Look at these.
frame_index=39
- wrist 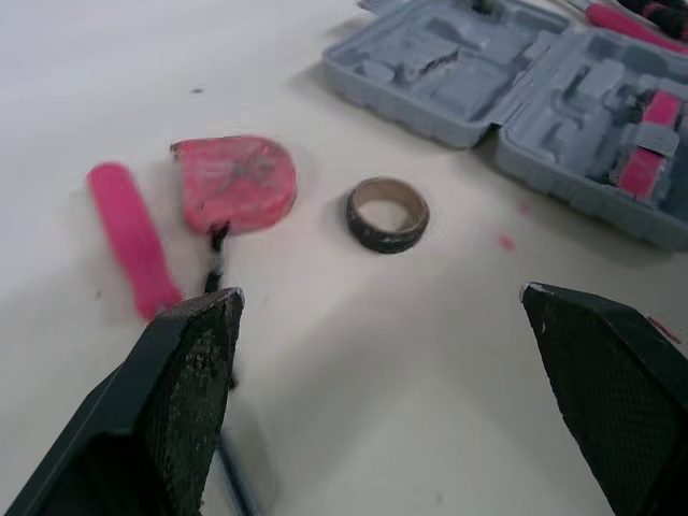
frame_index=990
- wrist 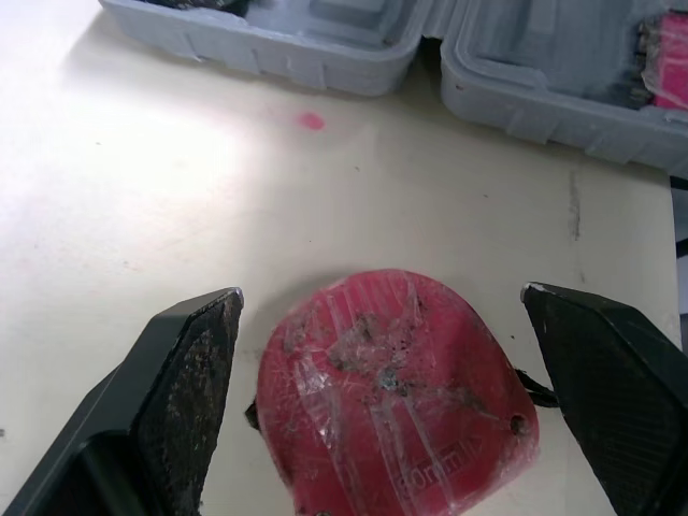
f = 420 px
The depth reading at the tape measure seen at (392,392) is 8.7 cm.
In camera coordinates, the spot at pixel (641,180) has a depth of 13.1 cm.
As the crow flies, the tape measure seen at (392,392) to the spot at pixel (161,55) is 13.8 cm.
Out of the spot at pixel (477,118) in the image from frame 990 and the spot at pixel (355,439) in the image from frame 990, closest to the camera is the spot at pixel (355,439) in the image from frame 990.
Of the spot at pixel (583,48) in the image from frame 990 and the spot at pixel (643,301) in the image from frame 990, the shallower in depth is the spot at pixel (643,301) in the image from frame 990.
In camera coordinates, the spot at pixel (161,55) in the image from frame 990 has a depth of 14.6 cm.
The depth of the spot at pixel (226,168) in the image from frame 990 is 12.9 cm.
